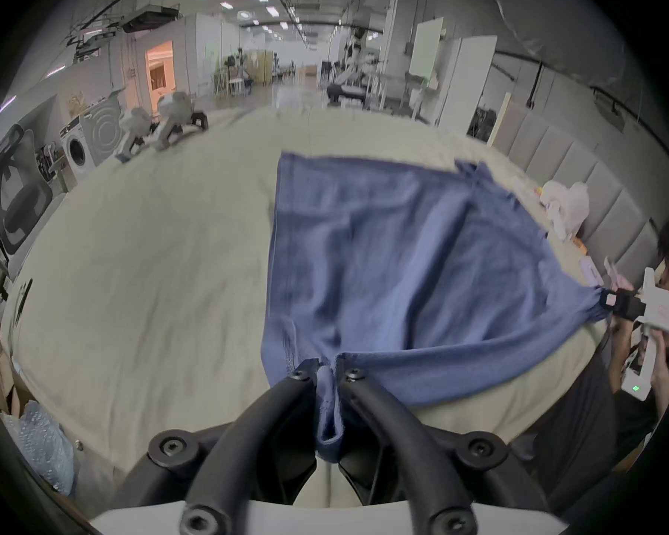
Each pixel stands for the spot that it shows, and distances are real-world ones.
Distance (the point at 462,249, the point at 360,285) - 17.8 centimetres
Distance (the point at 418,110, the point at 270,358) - 486.7 centimetres
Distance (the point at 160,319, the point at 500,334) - 38.0 centimetres
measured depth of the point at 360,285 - 21.2 centimetres
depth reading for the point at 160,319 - 16.2 centimetres
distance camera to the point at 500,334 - 19.6 centimetres
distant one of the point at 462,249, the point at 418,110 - the point at 418,110
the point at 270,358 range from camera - 15.4 centimetres
